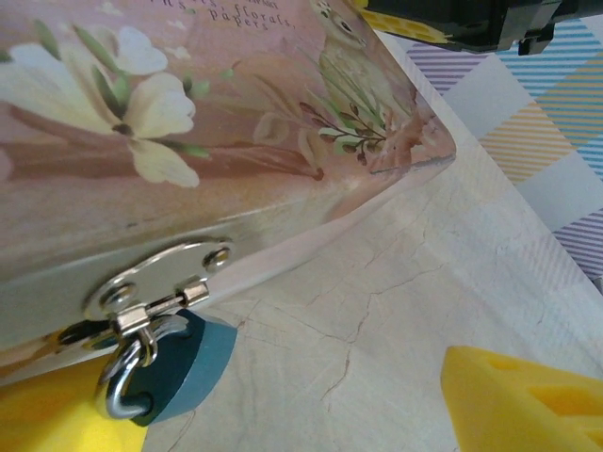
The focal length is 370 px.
To drag a selection box from the center of the metal hasp at <157, 282> to the center of the blue padlock at <179, 369> in top-origin pixel coordinates, would the y displacement be negative or positive? Positive.
If the arm reached for the image centre instead of the metal hasp at <157, 282>, which way would it be off from the metal hasp at <157, 282>, right or left? Right.
